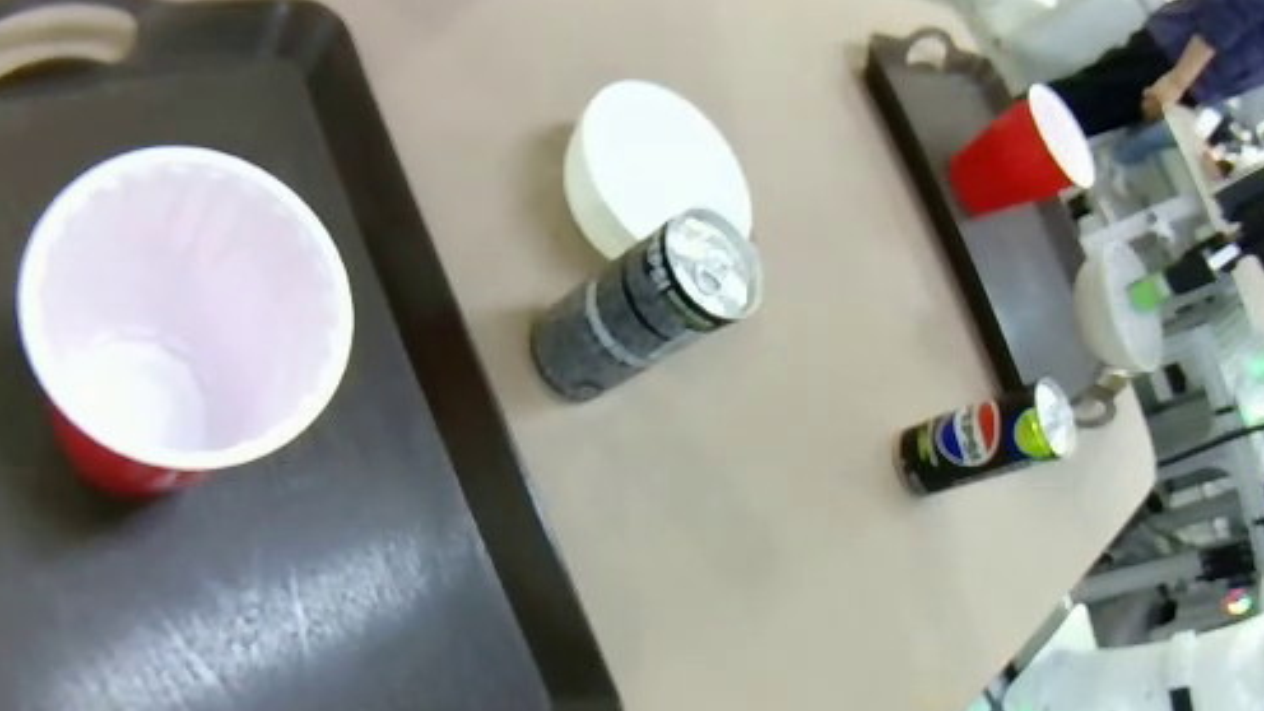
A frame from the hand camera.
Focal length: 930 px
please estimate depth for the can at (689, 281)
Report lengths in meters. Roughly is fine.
About 0.36 meters.
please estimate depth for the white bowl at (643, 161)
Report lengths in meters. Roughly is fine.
About 0.46 meters.
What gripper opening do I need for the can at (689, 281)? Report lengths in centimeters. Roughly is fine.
About 5 centimeters.
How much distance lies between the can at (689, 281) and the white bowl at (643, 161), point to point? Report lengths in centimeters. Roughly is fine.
About 13 centimeters.
